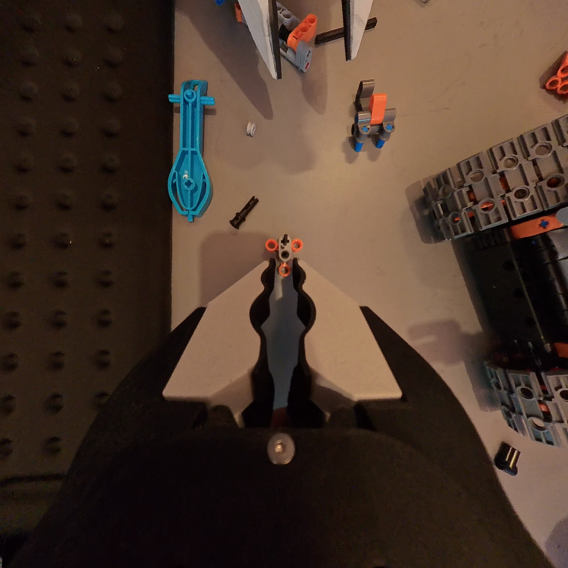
Along the viewing direction, how far away is the point at (524, 237)? [inches]
Answer: The point at (524, 237) lies at roughly 5.0 inches from the camera.
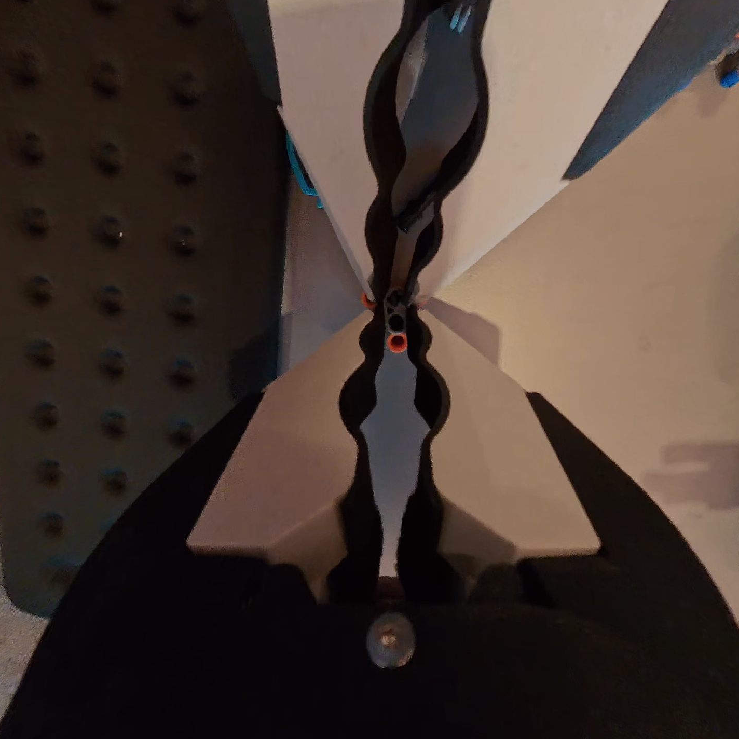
Along the viewing direction, how far away is the point at (174, 34)? [inches]
Answer: The point at (174, 34) lies at roughly 4.7 inches from the camera.
